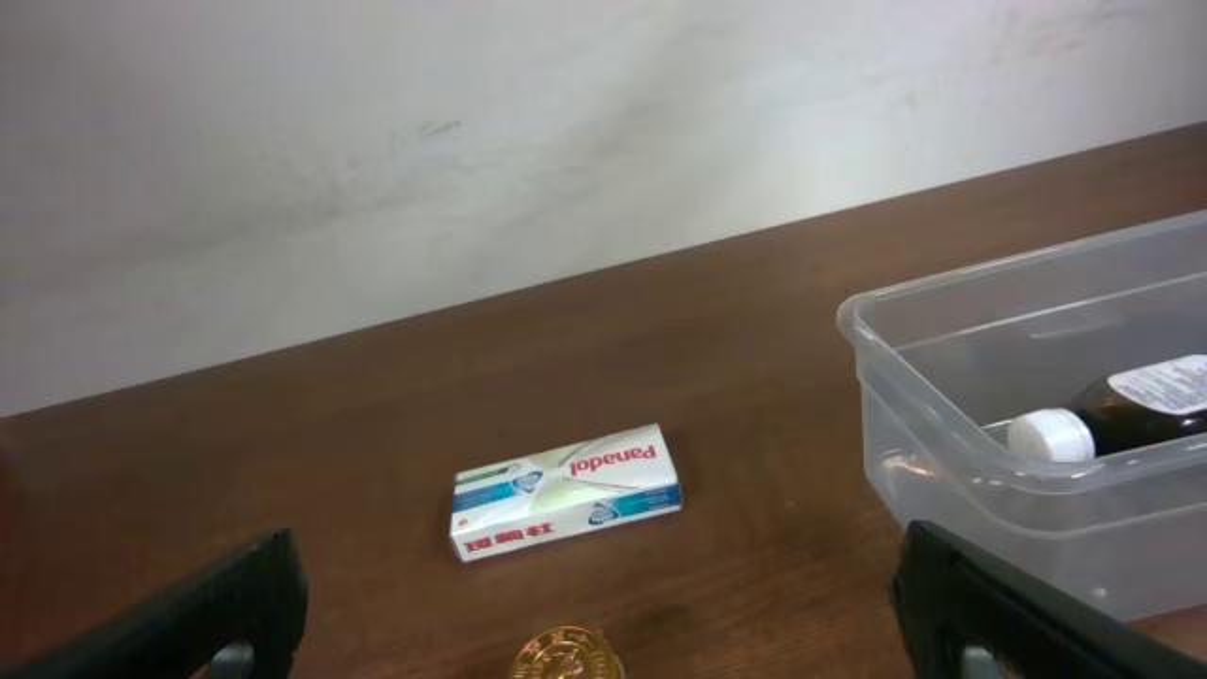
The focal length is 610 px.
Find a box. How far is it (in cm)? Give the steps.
Pixel: (589, 487)
Opposite edges: (451, 521), (672, 465)
Span in the image = sqrt((672 - 451)**2 + (521 - 465)**2) = 228 px
Real span ~ 12.2 cm
Depth = focal length * real span / span in the image = 610 * 12.2 / 228 = 32.6 cm
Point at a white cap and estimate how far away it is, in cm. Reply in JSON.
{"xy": [1049, 436], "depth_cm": 28.0}
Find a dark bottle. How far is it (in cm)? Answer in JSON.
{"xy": [1141, 408], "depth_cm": 27.8}
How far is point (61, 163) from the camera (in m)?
0.53
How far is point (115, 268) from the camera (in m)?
0.58
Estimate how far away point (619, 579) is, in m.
0.30
